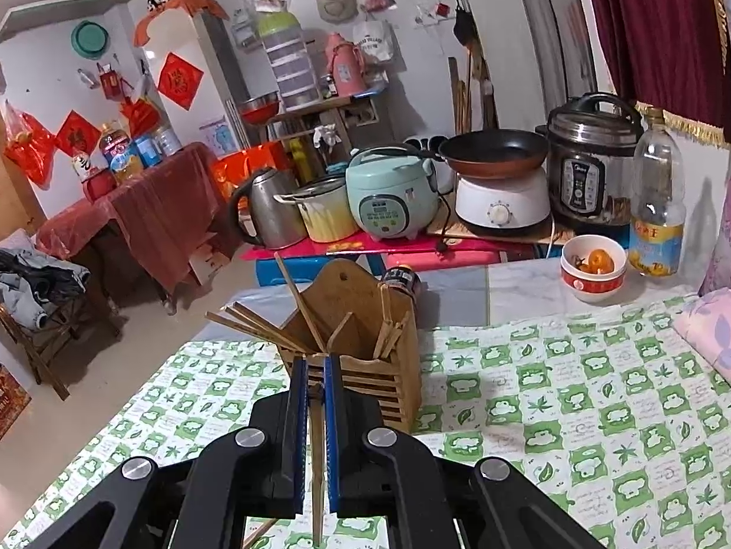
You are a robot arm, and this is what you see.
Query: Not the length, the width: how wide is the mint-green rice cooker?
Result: 213mm.
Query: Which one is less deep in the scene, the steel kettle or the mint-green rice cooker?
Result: The mint-green rice cooker.
